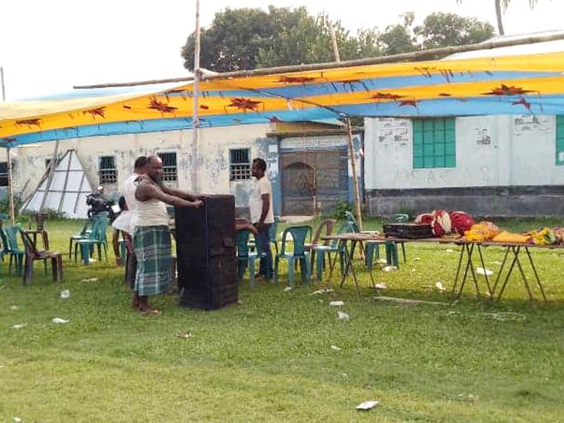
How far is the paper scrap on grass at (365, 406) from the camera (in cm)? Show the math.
Edges: (355, 406), (378, 405)
Physical size ≈ 13.7 cm
Size in the image = √((378 − 355)² + (406 − 405)²) = 23 px
Focal length ≈ 670 px
Distance from the camera = focal length × physical size / size in the image = 670 × 13.7 / 23 = 399.1 cm
